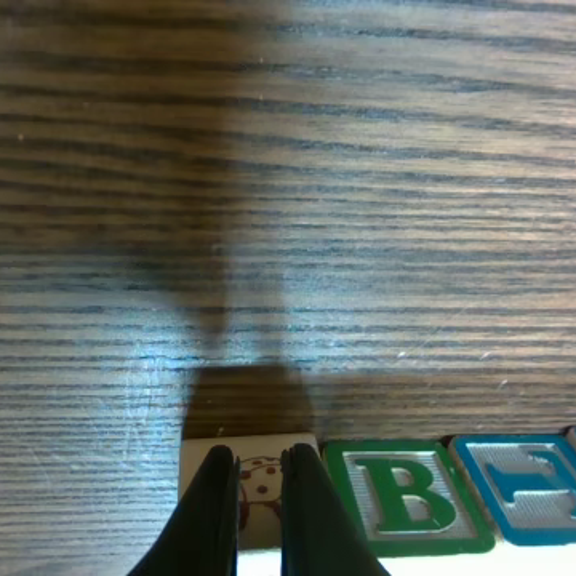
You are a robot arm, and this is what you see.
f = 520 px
Input: Given the gripper's current pointing direction, how far ahead of the fingertips is the end block at (255, 479)?
Output: 0.005 m
Input: State the up/down offset of the end block at (255, 479) from the gripper's pointing line in the gripper frame.
Output: down by 0.007 m
